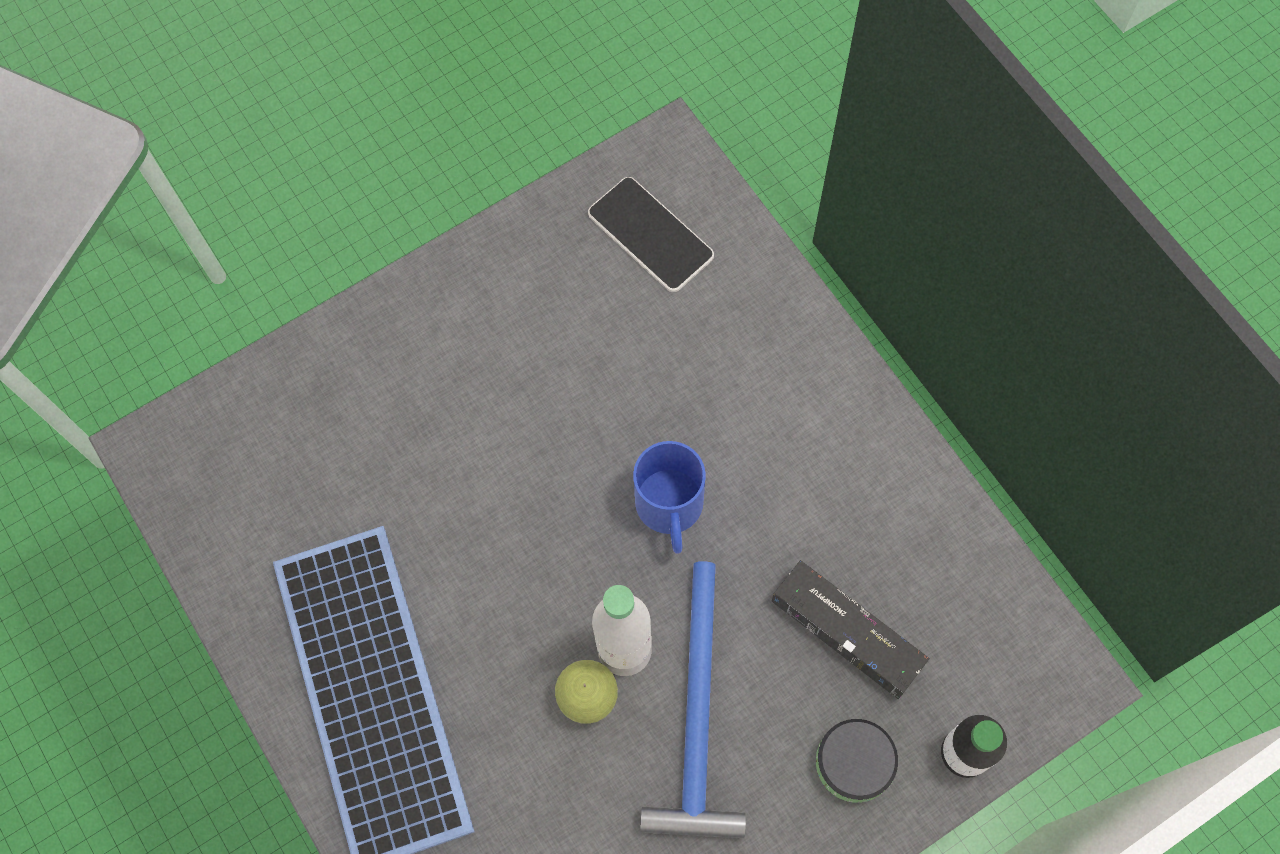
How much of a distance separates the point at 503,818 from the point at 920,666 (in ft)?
1.57

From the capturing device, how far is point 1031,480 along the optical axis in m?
2.39

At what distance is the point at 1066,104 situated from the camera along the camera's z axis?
9.060 feet

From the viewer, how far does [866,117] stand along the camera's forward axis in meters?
2.19

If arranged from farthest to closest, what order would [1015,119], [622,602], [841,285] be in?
[841,285], [1015,119], [622,602]

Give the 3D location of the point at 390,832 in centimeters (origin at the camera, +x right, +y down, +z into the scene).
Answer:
(-26.5, 43.1, 160.3)

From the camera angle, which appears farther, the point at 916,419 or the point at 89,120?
the point at 89,120

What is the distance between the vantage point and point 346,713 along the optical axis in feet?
5.39

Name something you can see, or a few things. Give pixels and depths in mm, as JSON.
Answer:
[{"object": "box", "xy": [849, 629], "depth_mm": 1643}]

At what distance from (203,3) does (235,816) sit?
151.8 centimetres

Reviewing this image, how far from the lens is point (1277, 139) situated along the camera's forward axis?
107.43 inches

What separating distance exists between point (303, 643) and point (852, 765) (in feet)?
2.02

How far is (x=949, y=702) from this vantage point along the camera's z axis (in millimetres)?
1654

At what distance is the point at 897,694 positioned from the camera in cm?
164.0

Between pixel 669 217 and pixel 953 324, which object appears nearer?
pixel 669 217

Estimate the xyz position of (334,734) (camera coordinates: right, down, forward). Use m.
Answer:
(-0.331, 0.333, 1.637)

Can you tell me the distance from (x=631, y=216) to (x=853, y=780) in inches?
28.56

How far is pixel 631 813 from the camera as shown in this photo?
1.62 m
